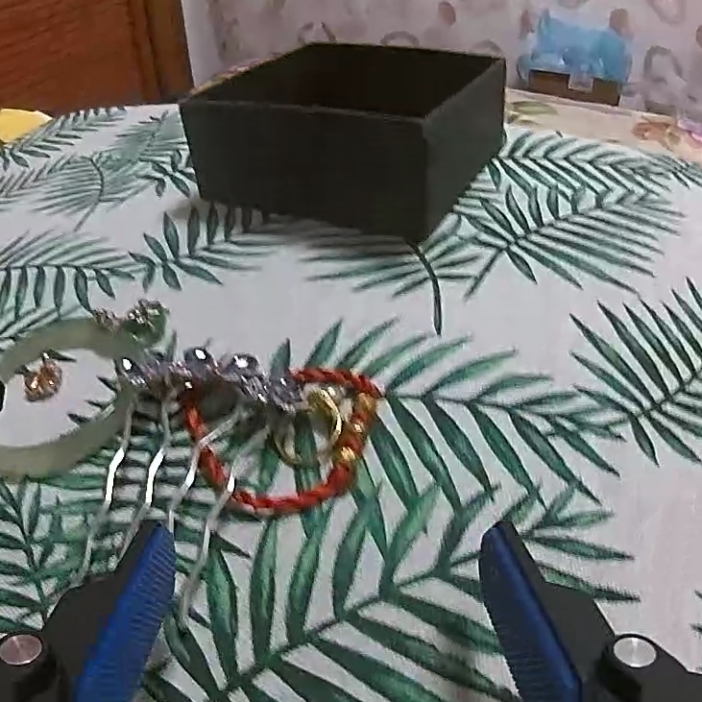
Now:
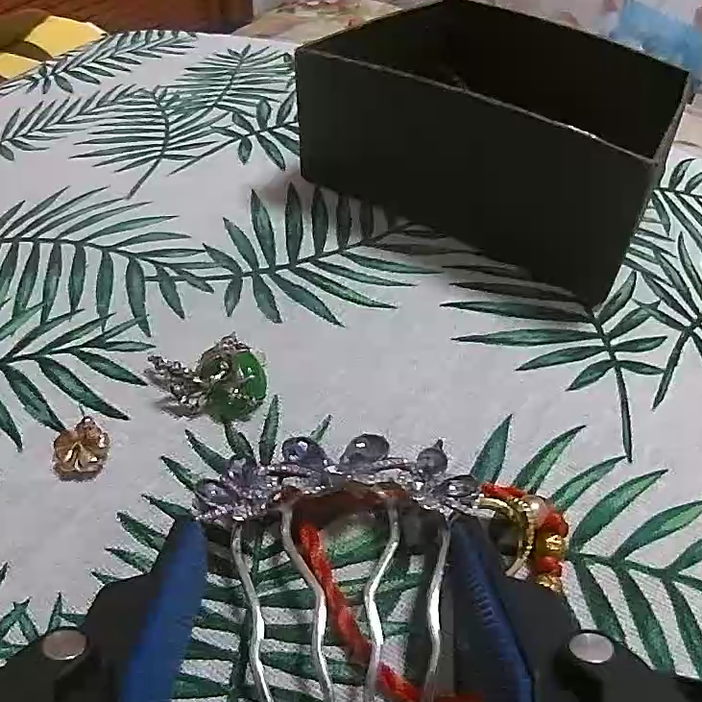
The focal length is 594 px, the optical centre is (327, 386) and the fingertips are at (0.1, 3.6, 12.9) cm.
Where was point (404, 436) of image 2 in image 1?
[263, 342]
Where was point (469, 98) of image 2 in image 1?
[301, 111]
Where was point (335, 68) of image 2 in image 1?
[211, 111]
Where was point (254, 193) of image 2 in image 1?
[166, 215]
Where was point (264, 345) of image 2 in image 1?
[168, 303]
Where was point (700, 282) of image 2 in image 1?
[522, 215]
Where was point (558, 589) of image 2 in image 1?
[372, 421]
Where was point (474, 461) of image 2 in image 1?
[312, 349]
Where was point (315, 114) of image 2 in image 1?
[200, 149]
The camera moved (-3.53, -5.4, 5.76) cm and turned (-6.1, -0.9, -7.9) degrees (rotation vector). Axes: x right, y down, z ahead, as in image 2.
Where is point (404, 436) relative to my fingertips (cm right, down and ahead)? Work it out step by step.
In image 1: (263, 342)
Lens distortion: small
Without the rotation = (263, 342) rotated by (6.1, 0.9, 7.9) degrees = (283, 270)
Parallax in y = 270 − 436 = -166 px
Pixels from centre = 270 − 386 = -116 px
Depth = (focal length × move down − pixels from centre × move ahead) ÷ parallax = (594 × (-5.4) − (-116) × 5.76) ÷ (-166) = (-3207.6 − (-668.16)) ÷ (-166) = -2539.44 ÷ (-166) = 15.3 cm
Right of the camera = (x − centre x) × depth ÷ focal length = (404 − 327) × 15.3 ÷ 594 = 2.0 cm
Down from the camera = (y − centre y) × depth ÷ focal length = (436 − 386) × 15.3 ÷ 594 = 1.3 cm
From the fingertips = (right, down, depth) − fingertips = (2.0, 1.3, 15.3) − (0.1, 3.6, 12.9) = (1.9, -2.3, 2.4) cm
Would the fingertips close on that exact spot? no
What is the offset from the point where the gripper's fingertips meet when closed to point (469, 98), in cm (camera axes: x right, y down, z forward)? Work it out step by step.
In image 1: (301, 111)
Lens distortion: too large to triangulate
Estimated depth ≈ 15.9 cm
Right of the camera ≈ 4.2 cm
Down from the camera ≈ -8.6 cm
From the fingertips = (right, down, depth) − fingertips = (4.2, -8.6, 15.9) − (0.1, 3.6, 12.9) = (4.1, -12.2, 3.0) cm
Would the fingertips close on that exact spot? no
